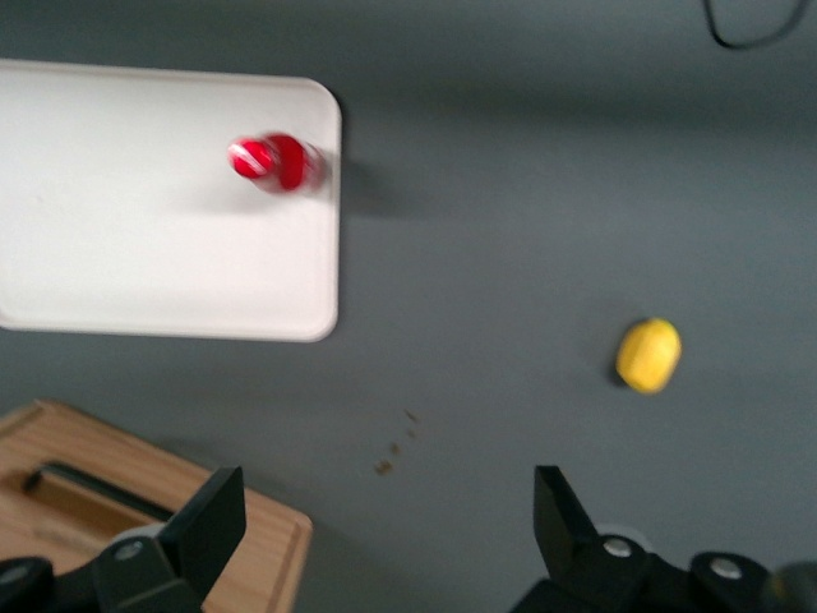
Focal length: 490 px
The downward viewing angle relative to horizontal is 78°.
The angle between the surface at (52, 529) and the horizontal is 63°.
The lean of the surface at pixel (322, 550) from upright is 90°.
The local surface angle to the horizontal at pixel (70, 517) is 86°.
